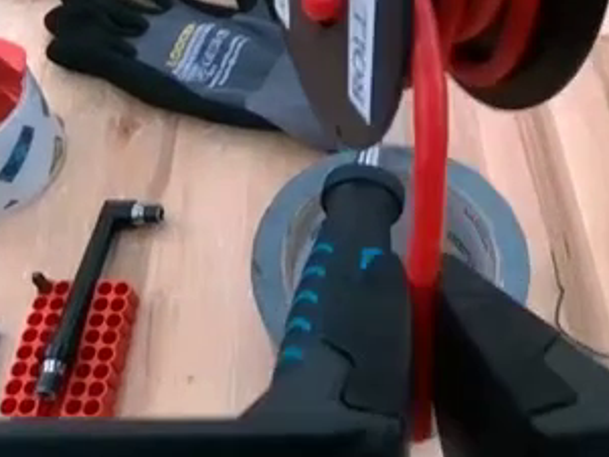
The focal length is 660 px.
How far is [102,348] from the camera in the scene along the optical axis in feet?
1.001

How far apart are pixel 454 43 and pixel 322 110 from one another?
0.093ft

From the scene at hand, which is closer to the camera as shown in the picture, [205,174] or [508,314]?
[508,314]

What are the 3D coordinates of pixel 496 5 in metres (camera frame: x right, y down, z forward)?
(0.030, -0.035, 0.097)

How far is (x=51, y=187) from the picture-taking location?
37.1cm

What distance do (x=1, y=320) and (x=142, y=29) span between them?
0.189 meters

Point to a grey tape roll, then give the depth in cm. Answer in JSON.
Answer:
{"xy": [494, 239], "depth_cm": 24.6}

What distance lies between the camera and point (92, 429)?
3.7 centimetres

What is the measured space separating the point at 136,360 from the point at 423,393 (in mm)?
242

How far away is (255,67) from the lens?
1.261ft

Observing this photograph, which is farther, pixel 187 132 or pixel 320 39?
pixel 187 132

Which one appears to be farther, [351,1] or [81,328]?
[81,328]

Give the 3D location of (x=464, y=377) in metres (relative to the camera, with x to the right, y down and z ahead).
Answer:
(0.019, 0.018, 0.078)

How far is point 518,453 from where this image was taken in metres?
0.062

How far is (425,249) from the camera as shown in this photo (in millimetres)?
93

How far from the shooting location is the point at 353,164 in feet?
0.807

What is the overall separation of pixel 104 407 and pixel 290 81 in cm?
19.6

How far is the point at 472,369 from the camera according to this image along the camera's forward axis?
7.5cm
